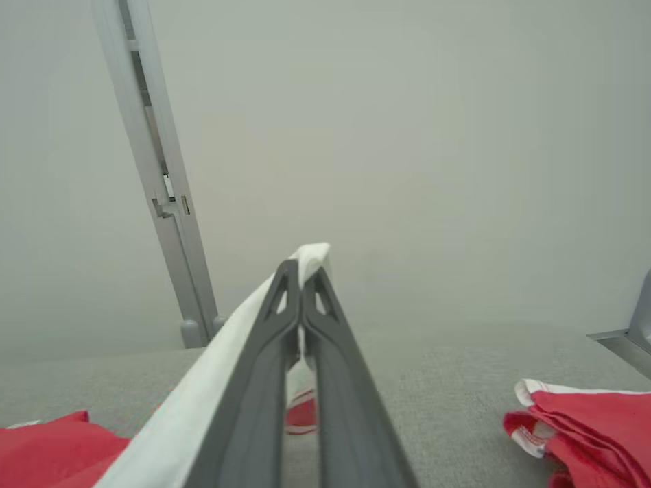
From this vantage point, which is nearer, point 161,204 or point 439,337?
point 439,337

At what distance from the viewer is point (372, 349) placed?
0.397m

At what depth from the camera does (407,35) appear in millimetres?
546

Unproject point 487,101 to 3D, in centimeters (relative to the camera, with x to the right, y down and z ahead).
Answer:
(27.3, -24.2, 60.0)

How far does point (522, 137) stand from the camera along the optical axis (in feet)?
2.070

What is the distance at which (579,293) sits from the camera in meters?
0.774

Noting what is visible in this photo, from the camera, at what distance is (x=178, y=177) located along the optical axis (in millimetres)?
581

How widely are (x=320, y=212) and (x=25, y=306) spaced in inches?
25.08

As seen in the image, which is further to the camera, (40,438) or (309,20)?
(309,20)

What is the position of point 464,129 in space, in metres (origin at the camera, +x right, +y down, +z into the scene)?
(0.239, -0.199, 0.613)

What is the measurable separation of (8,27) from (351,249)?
68.8 cm

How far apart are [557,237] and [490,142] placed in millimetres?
252

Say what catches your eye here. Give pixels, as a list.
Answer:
- white sleeve [206, 380]

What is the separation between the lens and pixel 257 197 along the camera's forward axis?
0.612m

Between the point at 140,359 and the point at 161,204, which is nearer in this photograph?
the point at 140,359

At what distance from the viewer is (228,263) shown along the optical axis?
65.4 cm

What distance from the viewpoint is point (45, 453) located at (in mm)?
226

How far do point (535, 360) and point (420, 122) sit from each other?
1.324 feet
